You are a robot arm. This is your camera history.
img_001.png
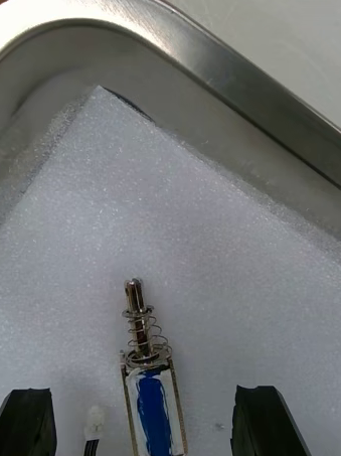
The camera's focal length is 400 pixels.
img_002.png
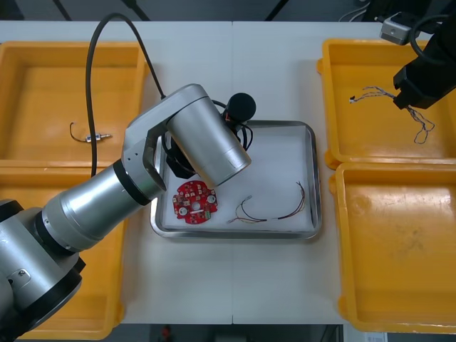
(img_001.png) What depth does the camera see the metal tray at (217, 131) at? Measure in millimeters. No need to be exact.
Approx. 111 millimeters
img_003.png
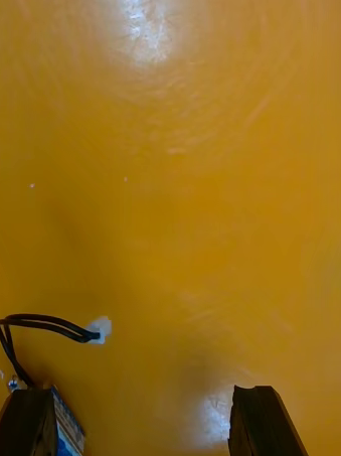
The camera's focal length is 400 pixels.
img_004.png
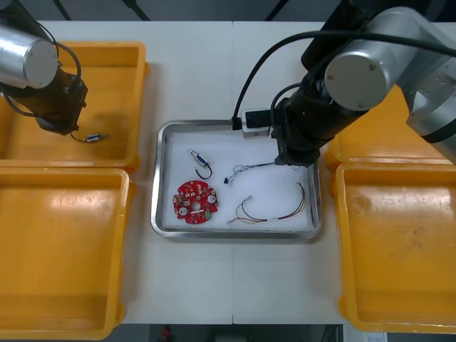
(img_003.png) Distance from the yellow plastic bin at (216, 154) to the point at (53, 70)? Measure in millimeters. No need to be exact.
Approx. 58 millimeters
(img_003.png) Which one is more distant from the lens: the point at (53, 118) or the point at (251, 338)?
The point at (251, 338)
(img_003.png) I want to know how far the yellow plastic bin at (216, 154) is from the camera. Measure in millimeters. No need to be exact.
Approx. 132 millimeters
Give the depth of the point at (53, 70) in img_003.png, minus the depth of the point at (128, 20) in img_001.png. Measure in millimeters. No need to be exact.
25 millimeters
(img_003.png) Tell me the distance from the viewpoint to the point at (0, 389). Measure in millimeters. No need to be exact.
Approx. 141 millimeters
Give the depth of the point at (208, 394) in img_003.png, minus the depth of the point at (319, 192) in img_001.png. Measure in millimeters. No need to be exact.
47 millimeters
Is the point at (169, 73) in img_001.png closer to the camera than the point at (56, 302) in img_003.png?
Yes
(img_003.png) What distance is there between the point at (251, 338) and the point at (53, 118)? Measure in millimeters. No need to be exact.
Approx. 107 millimeters
